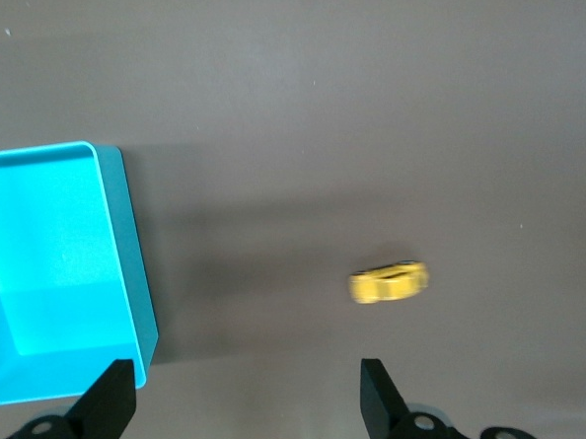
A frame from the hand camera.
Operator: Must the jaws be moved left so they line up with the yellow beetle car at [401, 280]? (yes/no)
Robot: no
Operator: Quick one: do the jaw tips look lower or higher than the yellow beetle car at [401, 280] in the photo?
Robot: lower
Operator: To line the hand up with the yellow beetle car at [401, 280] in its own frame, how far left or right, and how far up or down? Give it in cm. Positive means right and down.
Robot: 19.3, 5.7
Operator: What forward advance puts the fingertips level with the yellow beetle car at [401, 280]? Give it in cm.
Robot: 38.1
